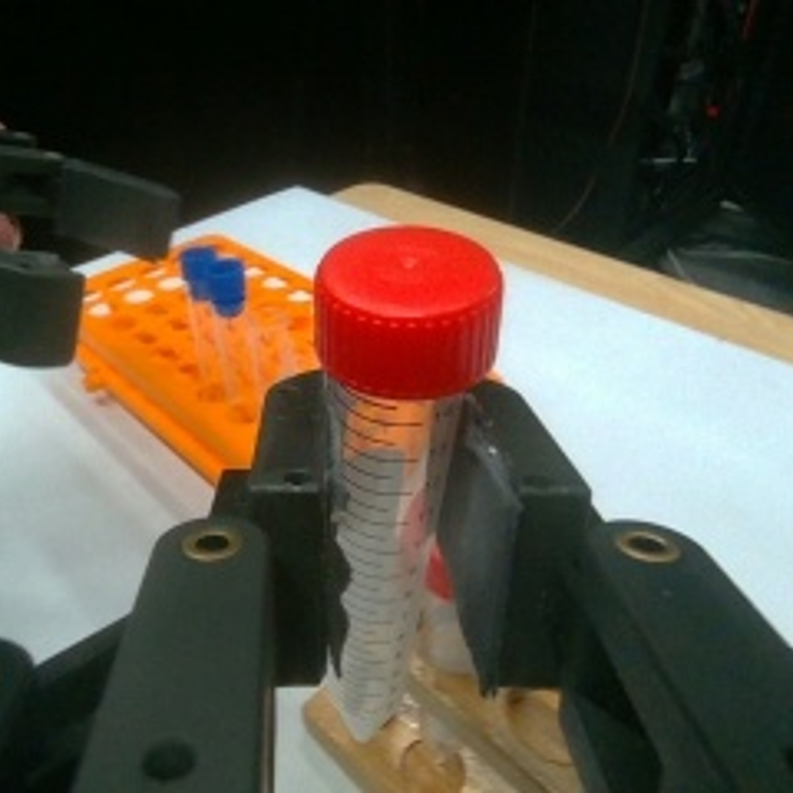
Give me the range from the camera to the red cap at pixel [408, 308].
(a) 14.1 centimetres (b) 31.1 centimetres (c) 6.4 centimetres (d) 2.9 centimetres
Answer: c
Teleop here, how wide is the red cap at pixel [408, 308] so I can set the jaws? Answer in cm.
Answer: 1.7 centimetres
